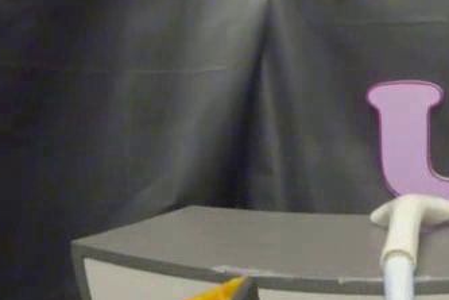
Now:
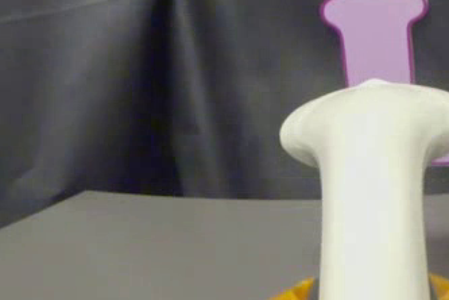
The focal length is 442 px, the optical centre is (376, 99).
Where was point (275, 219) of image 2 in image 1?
[347, 220]
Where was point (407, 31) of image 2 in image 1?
[427, 113]
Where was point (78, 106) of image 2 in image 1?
[193, 143]
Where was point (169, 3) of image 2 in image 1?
[258, 77]
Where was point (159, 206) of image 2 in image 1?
[260, 213]
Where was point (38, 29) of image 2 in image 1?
[168, 83]
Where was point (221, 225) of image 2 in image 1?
[313, 221]
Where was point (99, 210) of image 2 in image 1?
[214, 213]
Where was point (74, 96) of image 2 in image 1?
[191, 136]
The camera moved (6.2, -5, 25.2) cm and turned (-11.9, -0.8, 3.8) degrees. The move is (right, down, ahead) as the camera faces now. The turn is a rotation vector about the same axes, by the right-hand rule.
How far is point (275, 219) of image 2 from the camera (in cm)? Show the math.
In image 1: (347, 220)
Lens distortion: too large to triangulate
Depth ≈ 35.6 cm
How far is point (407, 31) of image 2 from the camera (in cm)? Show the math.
In image 1: (427, 113)
Lens distortion: too large to triangulate
Depth ≈ 60.8 cm
